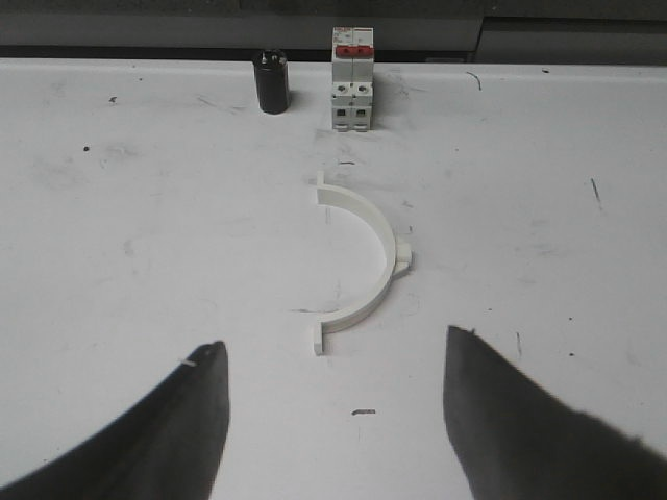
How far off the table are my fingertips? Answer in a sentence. To bring its tips level with the table, the hand must descend 8.9 in.
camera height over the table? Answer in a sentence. The camera is 13.4 in above the table.
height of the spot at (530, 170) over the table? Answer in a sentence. Relative to the table, the height of the spot at (530, 170) is 0.0 in.
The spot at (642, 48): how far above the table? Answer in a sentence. Relative to the table, the height of the spot at (642, 48) is 0.7 in.
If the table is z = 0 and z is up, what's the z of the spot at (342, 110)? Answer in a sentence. The spot at (342, 110) is 1.0 in above the table.
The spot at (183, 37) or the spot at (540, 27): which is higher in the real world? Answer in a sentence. The one that's higher is the spot at (540, 27).
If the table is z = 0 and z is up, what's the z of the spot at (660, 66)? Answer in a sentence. Measured up from the table, the spot at (660, 66) is at 0.0 in.
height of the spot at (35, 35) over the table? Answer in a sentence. Relative to the table, the height of the spot at (35, 35) is 0.8 in.
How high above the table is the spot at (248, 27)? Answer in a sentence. Measured up from the table, the spot at (248, 27) is at 1.2 in.
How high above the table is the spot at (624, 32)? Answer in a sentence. The spot at (624, 32) is 1.4 in above the table.
